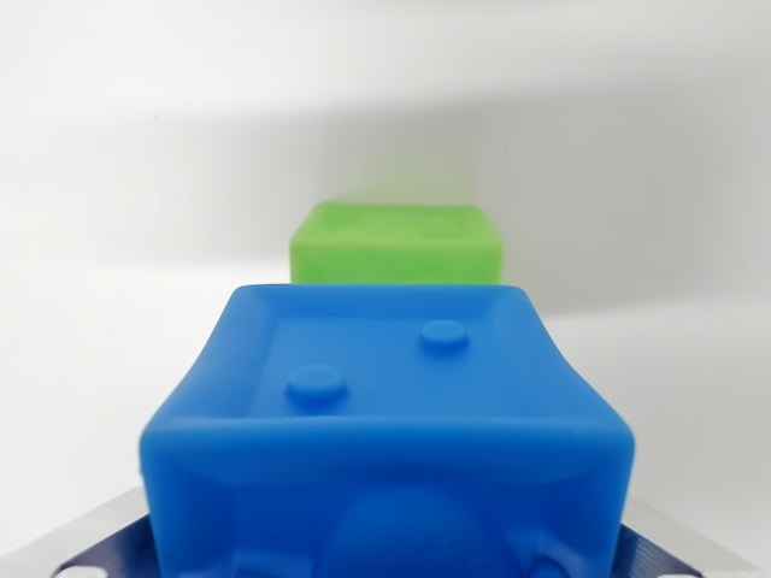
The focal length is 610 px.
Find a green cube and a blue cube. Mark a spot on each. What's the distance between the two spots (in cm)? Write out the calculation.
Green cube: pixel (346, 243), depth ≈ 15.3 cm
Blue cube: pixel (260, 463), depth ≈ 7.0 cm
Difference in the image plane ≈ 3.2 cm
Depth difference = 15.3 - 7.0 = 8.3 cm
Straight-line distance = √(difference in the image plane² + depth difference²) = √(3.2² + 8.3²) = 8.9 cm
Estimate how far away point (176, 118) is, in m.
0.20
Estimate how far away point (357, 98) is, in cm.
19.2
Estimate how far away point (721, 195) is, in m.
0.20
